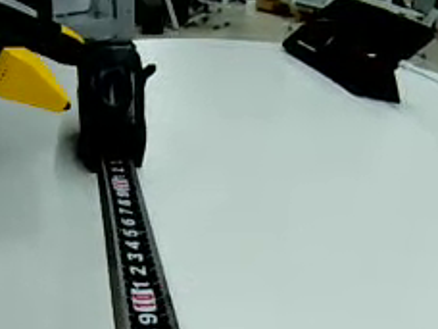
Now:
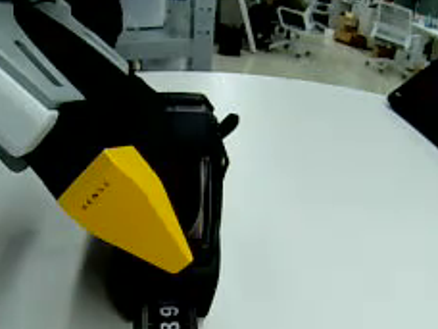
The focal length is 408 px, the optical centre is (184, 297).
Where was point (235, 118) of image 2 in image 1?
[153, 67]
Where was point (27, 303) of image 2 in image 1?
[19, 175]
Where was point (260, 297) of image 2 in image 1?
[172, 155]
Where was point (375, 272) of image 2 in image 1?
[255, 140]
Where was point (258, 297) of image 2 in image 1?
[171, 155]
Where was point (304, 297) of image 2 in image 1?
[203, 153]
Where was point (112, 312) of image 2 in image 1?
[77, 171]
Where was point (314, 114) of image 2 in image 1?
[216, 60]
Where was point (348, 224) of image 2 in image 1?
[236, 118]
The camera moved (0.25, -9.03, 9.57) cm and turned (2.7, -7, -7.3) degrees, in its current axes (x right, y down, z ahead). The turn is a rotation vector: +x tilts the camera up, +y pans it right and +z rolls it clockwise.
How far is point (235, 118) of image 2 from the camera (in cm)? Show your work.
Same point in image 1: (153, 67)
Lens distortion: too large to triangulate
Depth by eye ≈ 35.4 cm
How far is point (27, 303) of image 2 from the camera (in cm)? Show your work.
Same point in image 1: (19, 175)
Lens distortion: too large to triangulate
Depth by eye ≈ 19.0 cm
